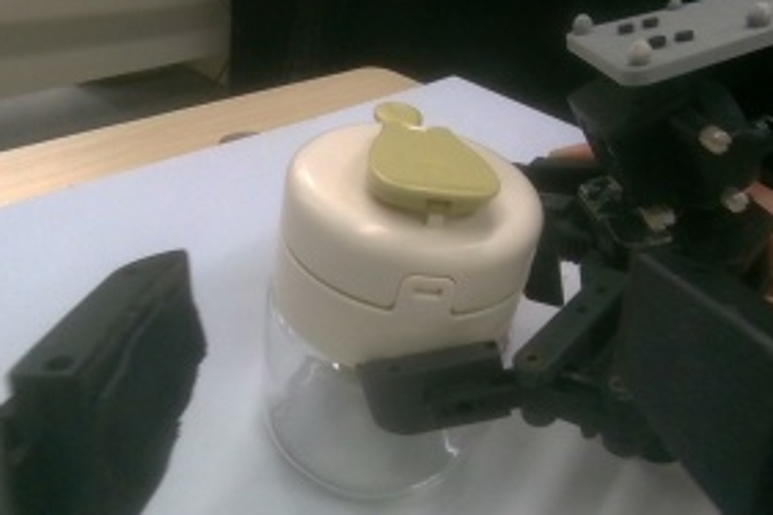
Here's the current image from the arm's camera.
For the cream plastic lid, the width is 7.1 cm.
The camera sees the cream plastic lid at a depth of 15.9 cm.
